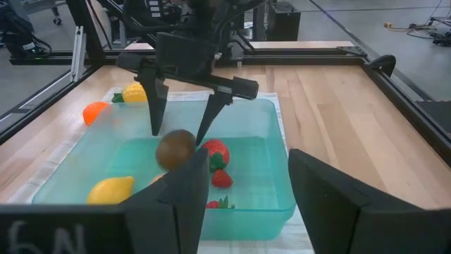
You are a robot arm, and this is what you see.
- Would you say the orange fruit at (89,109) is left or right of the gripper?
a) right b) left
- b
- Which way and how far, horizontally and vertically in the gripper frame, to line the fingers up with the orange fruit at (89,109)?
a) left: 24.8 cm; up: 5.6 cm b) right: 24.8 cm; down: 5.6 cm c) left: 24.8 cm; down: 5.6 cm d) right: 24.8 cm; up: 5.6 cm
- c
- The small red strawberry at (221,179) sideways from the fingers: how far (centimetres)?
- left: 1.4 cm
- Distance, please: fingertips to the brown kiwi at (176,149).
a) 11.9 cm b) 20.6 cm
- b
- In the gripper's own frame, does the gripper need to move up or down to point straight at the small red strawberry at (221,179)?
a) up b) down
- b
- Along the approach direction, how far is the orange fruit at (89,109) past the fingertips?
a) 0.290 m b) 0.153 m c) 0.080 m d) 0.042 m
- a
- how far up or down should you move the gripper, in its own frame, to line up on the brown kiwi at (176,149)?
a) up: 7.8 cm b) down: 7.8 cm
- b
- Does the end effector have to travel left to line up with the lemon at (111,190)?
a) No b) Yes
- b
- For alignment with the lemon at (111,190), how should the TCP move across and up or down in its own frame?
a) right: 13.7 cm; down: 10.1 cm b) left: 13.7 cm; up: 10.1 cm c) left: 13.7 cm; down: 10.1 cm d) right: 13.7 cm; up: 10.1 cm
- c
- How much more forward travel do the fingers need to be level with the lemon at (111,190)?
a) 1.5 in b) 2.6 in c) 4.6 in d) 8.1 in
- c
